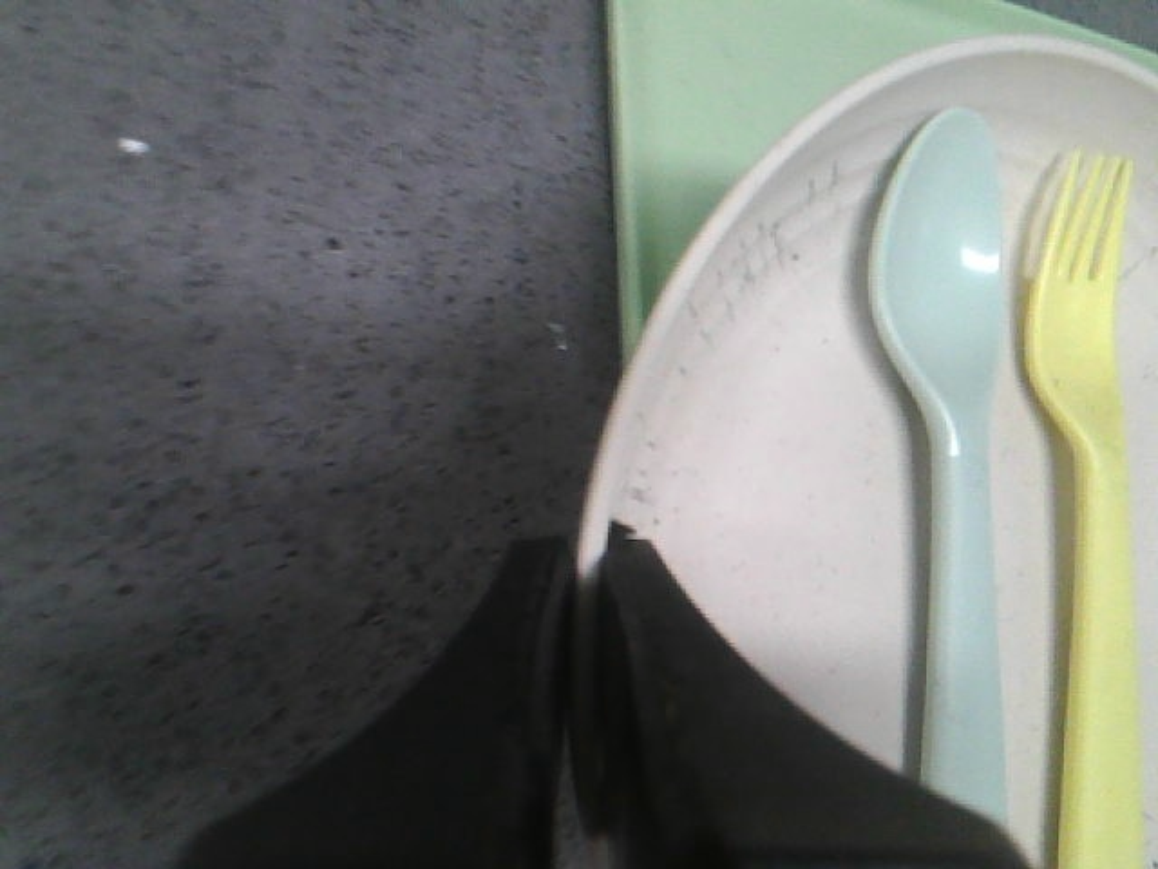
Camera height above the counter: 8.0 inches
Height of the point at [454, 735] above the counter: 5.1 inches
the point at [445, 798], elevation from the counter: 5.4 inches
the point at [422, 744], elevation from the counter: 5.1 inches
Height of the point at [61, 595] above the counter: 0.0 inches
